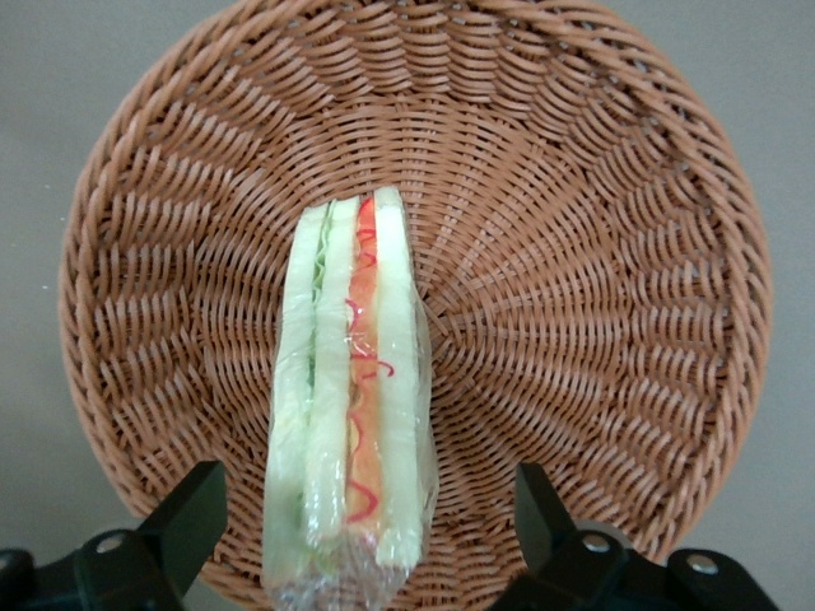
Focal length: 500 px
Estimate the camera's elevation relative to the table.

~25.6 centimetres.

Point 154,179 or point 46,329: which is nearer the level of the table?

Point 46,329.

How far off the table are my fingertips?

~10.5 centimetres.

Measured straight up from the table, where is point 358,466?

~11.4 centimetres.

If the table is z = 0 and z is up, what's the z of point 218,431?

~1.6 centimetres.

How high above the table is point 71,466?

~0.0 centimetres.

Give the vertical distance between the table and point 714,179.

~6.3 centimetres.

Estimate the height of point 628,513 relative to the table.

~4.7 centimetres.

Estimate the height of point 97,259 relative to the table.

~5.1 centimetres.

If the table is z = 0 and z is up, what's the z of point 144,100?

~5.6 centimetres.

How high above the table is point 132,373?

~4.0 centimetres.

